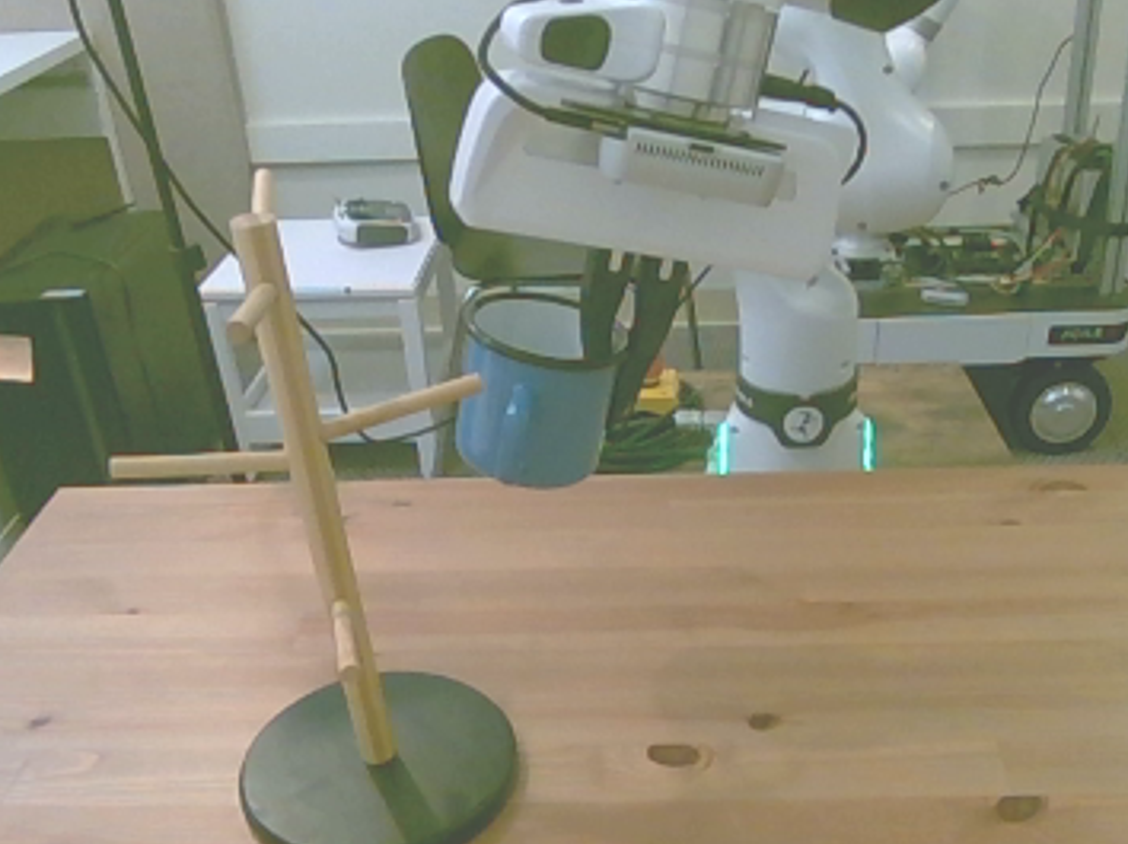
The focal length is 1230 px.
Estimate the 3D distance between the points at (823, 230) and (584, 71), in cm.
15.4
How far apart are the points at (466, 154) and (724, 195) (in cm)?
13.2
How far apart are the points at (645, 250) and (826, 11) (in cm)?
16.4
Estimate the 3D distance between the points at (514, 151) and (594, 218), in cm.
5.1
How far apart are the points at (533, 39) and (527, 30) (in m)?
0.006
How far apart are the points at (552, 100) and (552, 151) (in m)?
0.028
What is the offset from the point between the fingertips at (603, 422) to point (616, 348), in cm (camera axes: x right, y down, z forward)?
0.7, -3.6, -3.0
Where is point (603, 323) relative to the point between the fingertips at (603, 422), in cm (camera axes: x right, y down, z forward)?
0.0, -4.8, -3.9
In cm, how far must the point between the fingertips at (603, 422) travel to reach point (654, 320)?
6.6
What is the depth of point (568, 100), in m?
0.576
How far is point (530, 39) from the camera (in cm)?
55.7
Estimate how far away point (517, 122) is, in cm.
58.3
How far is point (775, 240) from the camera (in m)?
0.639
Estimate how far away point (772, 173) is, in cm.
62.5
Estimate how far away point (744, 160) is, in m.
0.617
